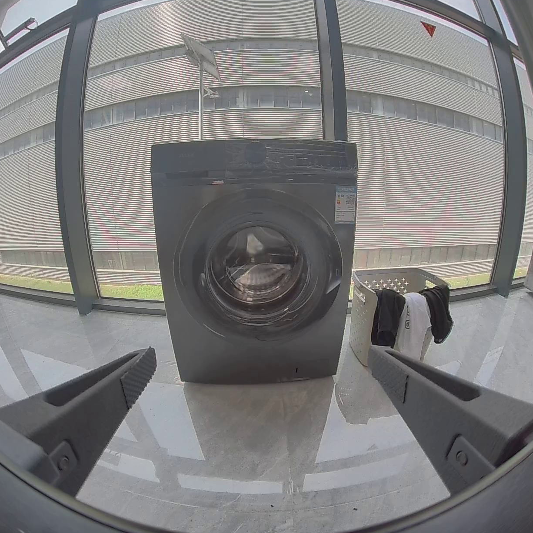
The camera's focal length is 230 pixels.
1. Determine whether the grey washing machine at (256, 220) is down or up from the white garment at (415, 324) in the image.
up
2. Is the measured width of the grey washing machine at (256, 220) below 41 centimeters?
No
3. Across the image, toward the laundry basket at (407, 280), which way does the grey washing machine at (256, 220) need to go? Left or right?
right
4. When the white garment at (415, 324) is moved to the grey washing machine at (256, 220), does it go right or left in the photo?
left
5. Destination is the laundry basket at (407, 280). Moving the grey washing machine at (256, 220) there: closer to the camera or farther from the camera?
farther
